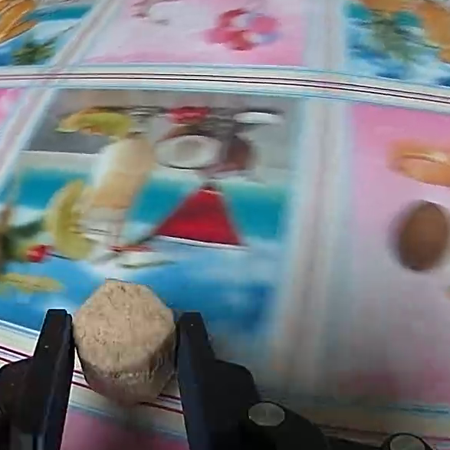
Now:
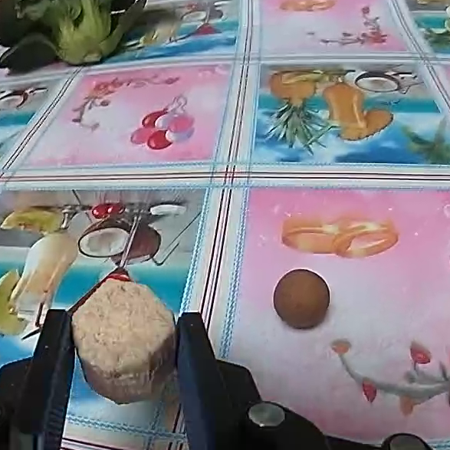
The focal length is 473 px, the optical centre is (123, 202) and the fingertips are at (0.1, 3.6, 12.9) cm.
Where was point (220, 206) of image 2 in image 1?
[319, 119]
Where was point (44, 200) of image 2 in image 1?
[110, 100]
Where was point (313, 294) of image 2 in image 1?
[433, 229]
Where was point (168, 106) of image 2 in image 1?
[246, 6]
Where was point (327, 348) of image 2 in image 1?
[443, 293]
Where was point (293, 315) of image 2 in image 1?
[411, 252]
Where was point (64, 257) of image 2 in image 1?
[140, 167]
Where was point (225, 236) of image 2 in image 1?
[328, 154]
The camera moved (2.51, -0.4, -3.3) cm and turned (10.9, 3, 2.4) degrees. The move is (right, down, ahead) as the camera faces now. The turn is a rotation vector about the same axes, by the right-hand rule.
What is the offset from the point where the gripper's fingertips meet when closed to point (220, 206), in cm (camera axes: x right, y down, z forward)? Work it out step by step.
In image 1: (319, 119)
Lens distortion: too large to triangulate
Depth: about 22.7 cm
Right of the camera = (x - centre x) * depth / focal length = (220 - 123) * 22.7 / 473 = 4.7 cm
Down from the camera = (y - centre y) * depth / focal length = (206 - 202) * 22.7 / 473 = 0.2 cm
Offset = (right, down, depth) - fingertips = (4.7, 0.2, 22.7) - (0.1, 3.6, 12.9) = (4.6, -3.4, 9.8) cm
Between the fingers? no
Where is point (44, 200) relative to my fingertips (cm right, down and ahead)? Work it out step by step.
In image 1: (110, 100)
Lens distortion: small
Corrected for the turn = (110, 100) rotated by (-10.9, -3, -2.4) degrees = (83, 192)
Disparity in x = 83 - 44 = 39 px
Pixels from centre = 83 - 123 = -40 px
Depth = (focal length * move right - pixels from centre * move ahead) / disparity = (473 * 2.51 - (-40) * (-3.3)) / 39 = (1187.23 - 132) / 39 = 1055.23 / 39 = 27.1 cm
Right of the camera = (x - centre x) * depth / focal length = (44 - 123) * 27.1 / 473 = -4.5 cm
Down from the camera = (y - centre y) * depth / focal length = (200 - 202) * 27.1 / 473 = -0.1 cm
Offset = (right, down, depth) - fingertips = (-4.5, -0.1, 27.1) - (0.1, 3.6, 12.9) = (-4.6, -3.7, 14.2) cm
Between the fingers? no
